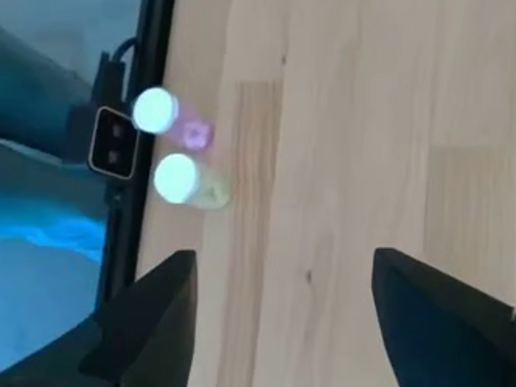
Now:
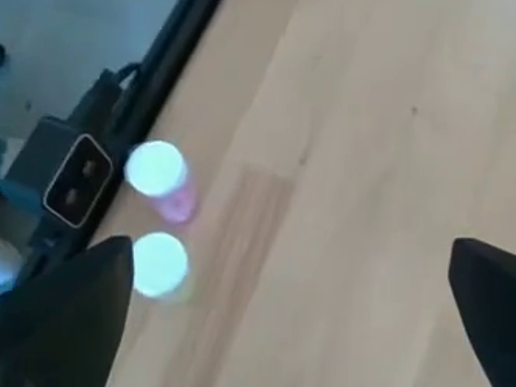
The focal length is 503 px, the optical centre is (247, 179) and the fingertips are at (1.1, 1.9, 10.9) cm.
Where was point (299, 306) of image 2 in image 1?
[313, 178]
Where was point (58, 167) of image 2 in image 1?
[91, 137]
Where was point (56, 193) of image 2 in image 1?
[98, 158]
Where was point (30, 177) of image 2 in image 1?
[77, 152]
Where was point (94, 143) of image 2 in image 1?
[112, 111]
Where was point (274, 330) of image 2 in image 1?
[299, 202]
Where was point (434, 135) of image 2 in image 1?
out of view
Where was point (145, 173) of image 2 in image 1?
[147, 117]
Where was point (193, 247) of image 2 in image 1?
[219, 161]
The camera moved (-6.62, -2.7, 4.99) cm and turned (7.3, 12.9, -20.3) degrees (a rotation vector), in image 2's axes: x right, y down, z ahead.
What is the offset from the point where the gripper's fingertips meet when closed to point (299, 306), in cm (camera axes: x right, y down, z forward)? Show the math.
In image 1: (313, 178)
Lens distortion: small
Without the rotation = (313, 178) rotated by (-7.3, -12.9, 20.3) degrees = (186, 244)
Shift in x = 186 - 299 = -113 px
Pixels from centre = 186 - 247 = -61 px
Depth = (focal length * move right - pixels from centre * move ahead) / shift = (503 * (-6.62) - (-61) * 4.99) / (-113) = (-3329.86 - (-304.39)) / (-113) = -3025.47 / (-113) = 26.8 cm
Right of the camera = (x - centre x) * depth / focal length = (299 - 247) * 26.8 / 503 = 2.8 cm
Down from the camera = (y - centre y) * depth / focal length = (306 - 179) * 26.8 / 503 = 6.8 cm
Offset = (right, down, depth) - fingertips = (2.8, 6.8, 26.8) - (1.1, 1.9, 10.9) = (1.7, 4.9, 15.9) cm
Is that point where the fingertips would close? no
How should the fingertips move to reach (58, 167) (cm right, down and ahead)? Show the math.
In image 1: (91, 137)
Lens distortion: small
Without the rotation = (91, 137) rotated by (-7.3, -12.9, 20.3) degrees = (-24, 122)
Shift in x = -24 - 58 = -82 px
Pixels from centre = -24 - 247 = -271 px
Depth = (focal length * move right - pixels from centre * move ahead) / shift = (503 * (-6.62) - (-271) * 4.99) / (-82) = (-3329.86 - (-1352.29)) / (-82) = -1977.57 / (-82) = 24.1 cm
Right of the camera = (x - centre x) * depth / focal length = (58 - 247) * 24.1 / 503 = -9.1 cm
Down from the camera = (y - centre y) * depth / focal length = (167 - 179) * 24.1 / 503 = -0.6 cm
Offset = (right, down, depth) - fingertips = (-9.1, -0.6, 24.1) - (1.1, 1.9, 10.9) = (-10.2, -2.5, 13.2) cm
Is that point where the fingertips would close? no
